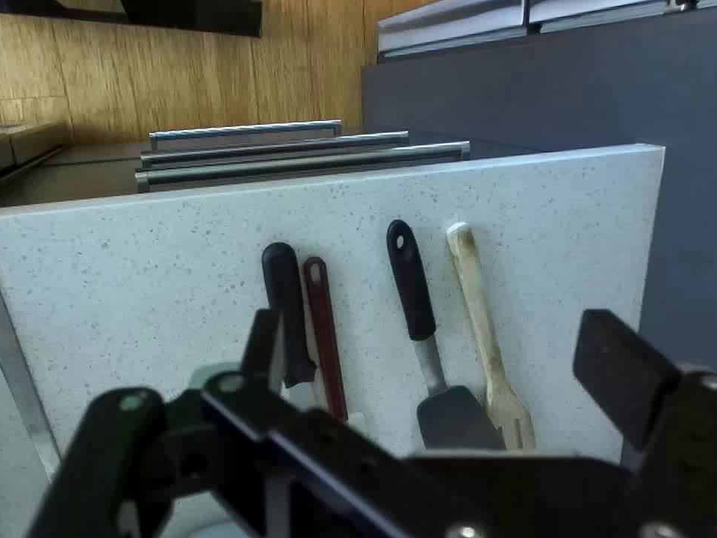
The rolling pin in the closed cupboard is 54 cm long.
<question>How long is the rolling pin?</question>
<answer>The rolling pin is 54 cm long.</answer>
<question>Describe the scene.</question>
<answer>Four kitchen utensils lie in a row on a speckled white countertop, seen from above. Metal handles stick out beyond the counter's edge, with a wooden floor below. Black gripper parts fill much of the lower part of the view.</answer>
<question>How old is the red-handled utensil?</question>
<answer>Can't tell from the photo.</answer>
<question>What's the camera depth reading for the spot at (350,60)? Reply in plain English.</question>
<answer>Seen from the camera, the spot at (350,60) lies at a depth of 127.9 centimeters.</answer>
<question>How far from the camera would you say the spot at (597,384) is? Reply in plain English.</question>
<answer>From the viewpoint of this photo, the spot at (597,384) is 15.2 centimeters away.</answer>
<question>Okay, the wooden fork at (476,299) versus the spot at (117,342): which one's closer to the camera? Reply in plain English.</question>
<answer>For the wooden fork at (476,299) versus the spot at (117,342), closer to the camera is the spot at (117,342).</answer>
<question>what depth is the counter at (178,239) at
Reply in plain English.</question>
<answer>The distance between the lens and the counter at (178,239) is 42.4 centimeters.</answer>
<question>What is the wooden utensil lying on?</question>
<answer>It is lying on the speckled white countertop.</answer>
